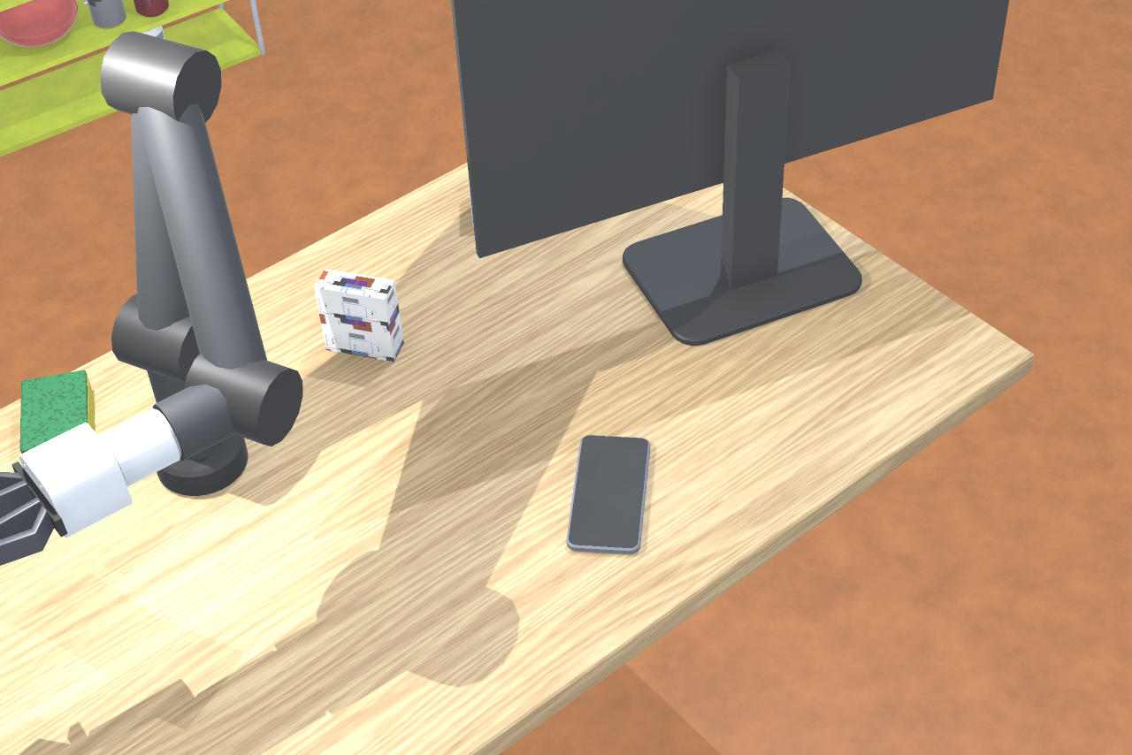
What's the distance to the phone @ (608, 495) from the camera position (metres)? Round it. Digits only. 1.6
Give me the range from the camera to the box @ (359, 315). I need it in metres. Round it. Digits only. 1.8
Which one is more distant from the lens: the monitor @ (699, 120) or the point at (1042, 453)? point at (1042, 453)
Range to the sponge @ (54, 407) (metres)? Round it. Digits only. 1.7
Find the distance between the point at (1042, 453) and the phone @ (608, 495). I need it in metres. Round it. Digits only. 1.3
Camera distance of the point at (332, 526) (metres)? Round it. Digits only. 1.6
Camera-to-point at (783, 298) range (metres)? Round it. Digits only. 1.8
